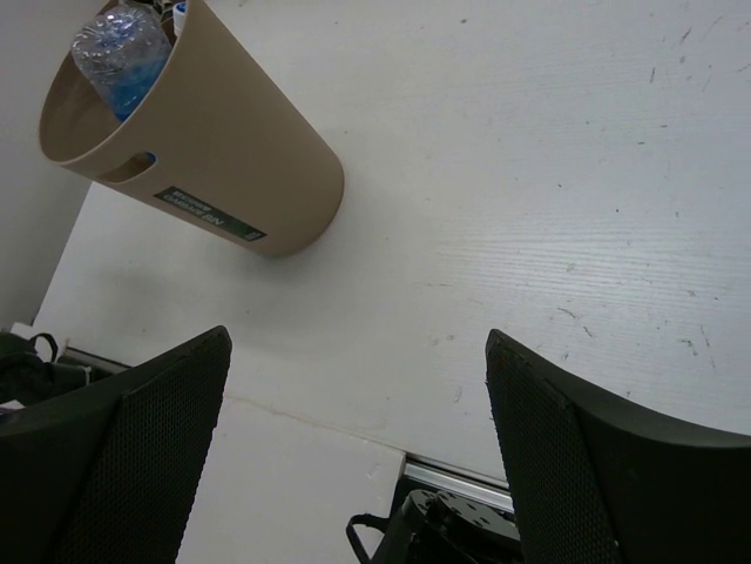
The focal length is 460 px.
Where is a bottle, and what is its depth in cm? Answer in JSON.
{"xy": [121, 49], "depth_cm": 31.0}
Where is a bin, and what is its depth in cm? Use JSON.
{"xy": [238, 167], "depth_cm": 40.8}
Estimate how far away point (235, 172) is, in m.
0.41
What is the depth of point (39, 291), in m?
0.89
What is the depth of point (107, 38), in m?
0.31
